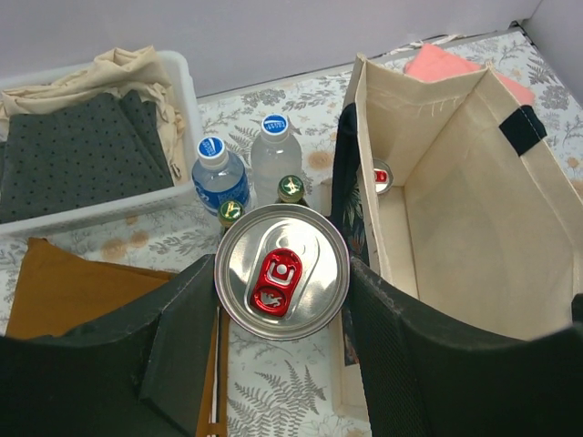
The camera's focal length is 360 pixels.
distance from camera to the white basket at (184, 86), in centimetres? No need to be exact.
54cm.
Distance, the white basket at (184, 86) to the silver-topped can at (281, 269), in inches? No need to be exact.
19in.
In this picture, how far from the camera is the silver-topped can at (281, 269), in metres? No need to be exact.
0.13m.
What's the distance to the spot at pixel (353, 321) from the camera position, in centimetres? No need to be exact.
13cm.
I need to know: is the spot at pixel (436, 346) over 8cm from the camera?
Nope.
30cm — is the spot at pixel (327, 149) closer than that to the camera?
Nope.
